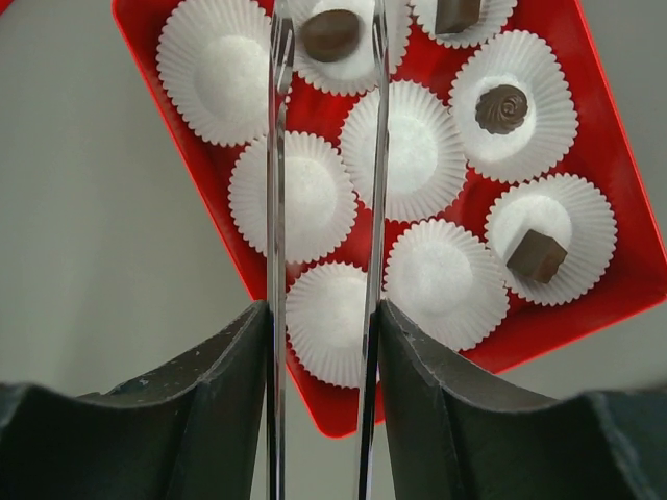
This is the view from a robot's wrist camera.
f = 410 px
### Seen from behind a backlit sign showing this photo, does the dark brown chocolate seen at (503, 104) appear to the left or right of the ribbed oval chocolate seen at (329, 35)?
left

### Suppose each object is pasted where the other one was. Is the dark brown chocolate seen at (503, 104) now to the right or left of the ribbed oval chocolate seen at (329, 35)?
left

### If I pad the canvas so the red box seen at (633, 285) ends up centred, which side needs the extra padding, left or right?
right

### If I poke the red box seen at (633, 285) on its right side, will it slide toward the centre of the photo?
yes

